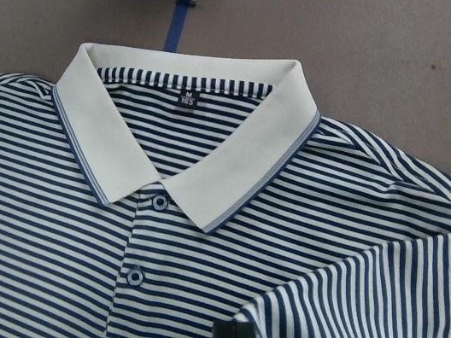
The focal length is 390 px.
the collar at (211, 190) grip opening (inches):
4
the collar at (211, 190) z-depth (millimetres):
264
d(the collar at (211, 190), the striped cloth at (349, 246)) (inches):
4
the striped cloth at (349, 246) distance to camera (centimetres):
25
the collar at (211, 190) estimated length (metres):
0.16
